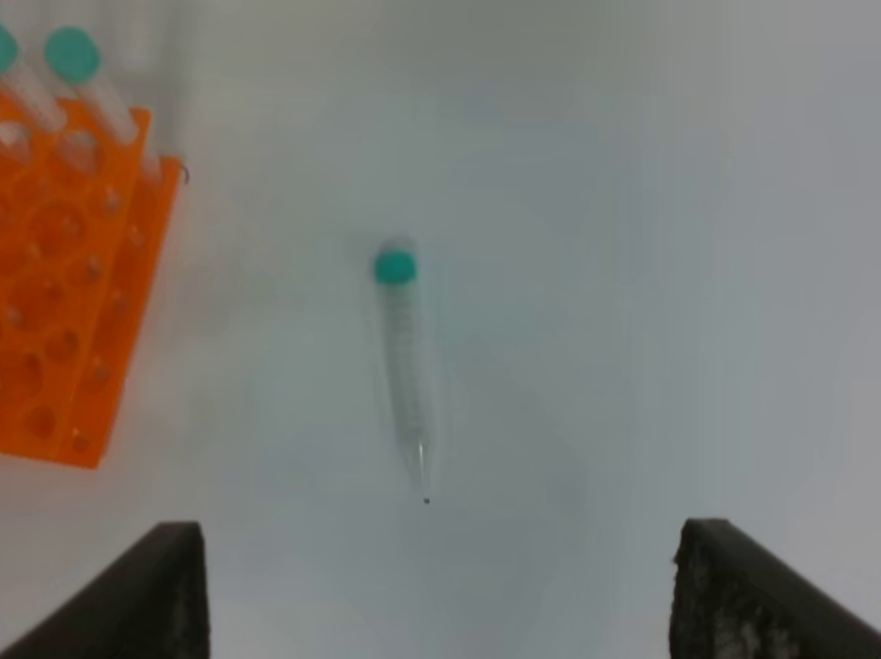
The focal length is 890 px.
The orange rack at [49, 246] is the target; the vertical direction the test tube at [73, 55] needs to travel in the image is down.
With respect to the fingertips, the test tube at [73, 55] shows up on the left side of the frame.
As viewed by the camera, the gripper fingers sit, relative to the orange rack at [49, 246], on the right.
